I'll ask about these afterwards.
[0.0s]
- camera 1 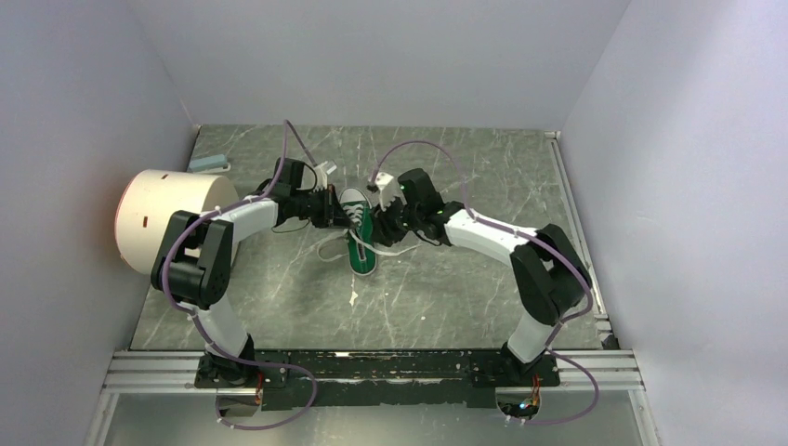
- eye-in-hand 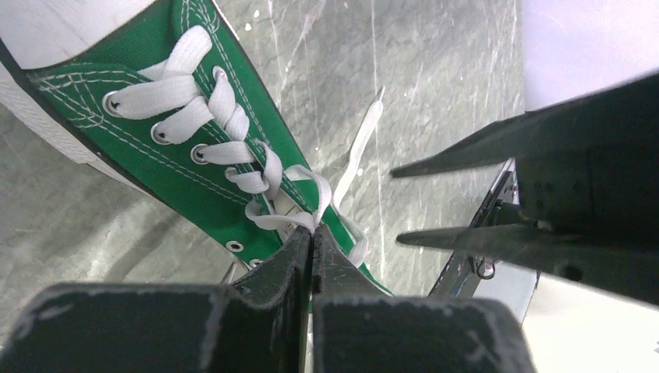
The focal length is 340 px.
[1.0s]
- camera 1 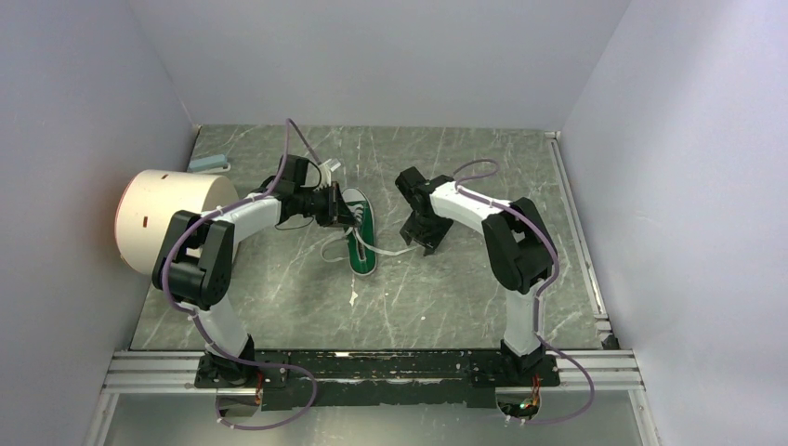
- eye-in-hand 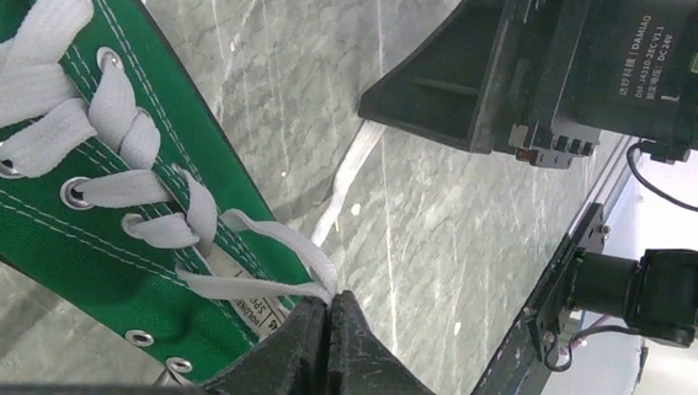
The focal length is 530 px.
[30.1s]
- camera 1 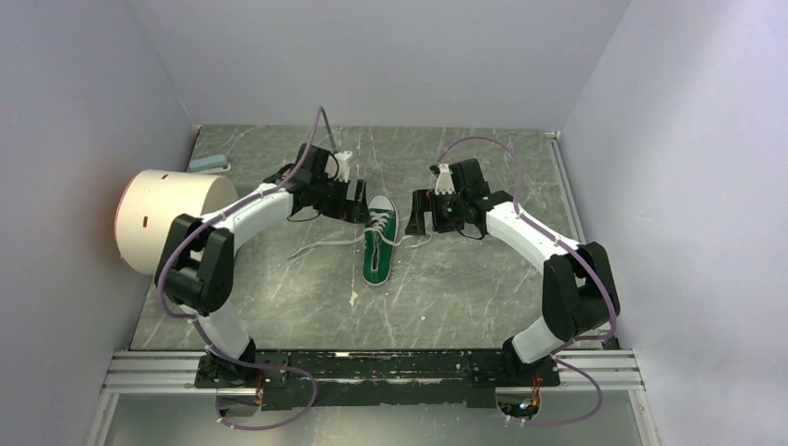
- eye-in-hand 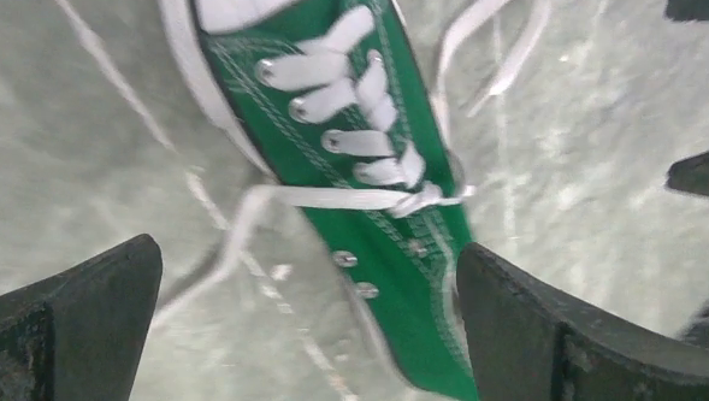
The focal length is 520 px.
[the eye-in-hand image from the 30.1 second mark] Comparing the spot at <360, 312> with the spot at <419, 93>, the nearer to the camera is the spot at <419, 93>.
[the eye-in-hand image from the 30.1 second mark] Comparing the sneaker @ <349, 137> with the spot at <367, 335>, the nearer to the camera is the sneaker @ <349, 137>.
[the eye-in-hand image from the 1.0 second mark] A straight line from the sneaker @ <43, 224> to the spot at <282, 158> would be 12.4 cm long.
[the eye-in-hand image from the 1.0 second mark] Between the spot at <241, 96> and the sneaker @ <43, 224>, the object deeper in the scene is the spot at <241, 96>.
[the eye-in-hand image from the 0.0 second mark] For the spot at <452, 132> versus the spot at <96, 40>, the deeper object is the spot at <452, 132>.
